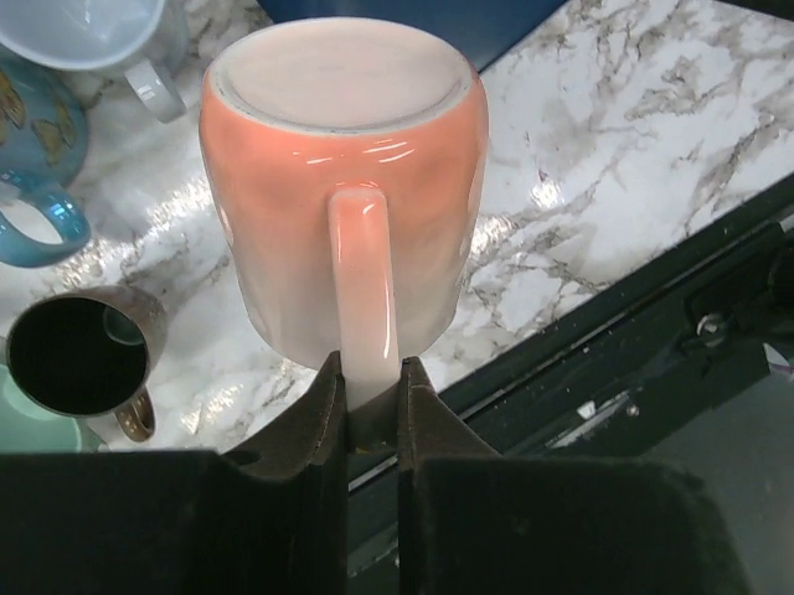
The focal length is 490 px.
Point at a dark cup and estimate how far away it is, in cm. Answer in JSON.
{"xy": [75, 353], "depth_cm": 28.1}
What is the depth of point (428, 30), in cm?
32.7
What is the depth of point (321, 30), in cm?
14.7
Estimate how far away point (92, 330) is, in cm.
30.9
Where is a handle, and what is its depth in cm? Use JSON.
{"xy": [362, 285], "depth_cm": 11.4}
